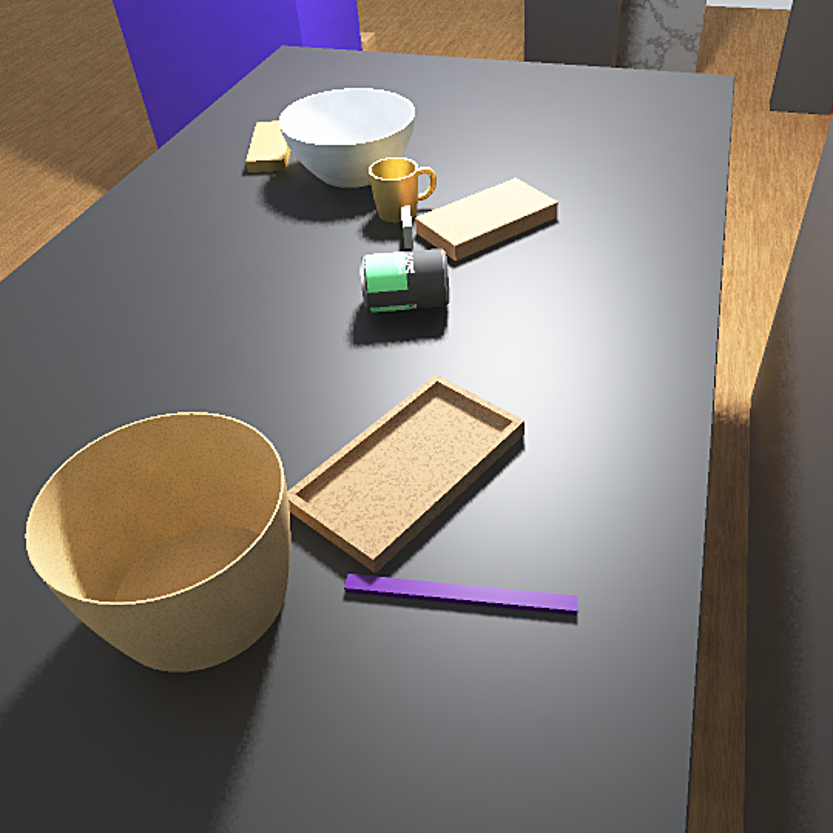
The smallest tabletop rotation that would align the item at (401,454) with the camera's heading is 46 degrees.
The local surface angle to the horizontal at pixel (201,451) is 83 degrees.
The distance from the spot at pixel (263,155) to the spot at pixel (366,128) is 18.2 cm.
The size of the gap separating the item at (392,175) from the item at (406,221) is 1.4 cm.
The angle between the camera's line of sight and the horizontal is 43 degrees.
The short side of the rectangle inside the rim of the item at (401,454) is 10.9 cm.
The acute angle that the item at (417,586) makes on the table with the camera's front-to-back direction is 76 degrees.
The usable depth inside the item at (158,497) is 13.3 cm.
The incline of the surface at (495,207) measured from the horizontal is 0 degrees.
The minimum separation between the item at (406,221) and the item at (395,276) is 10.1 cm.
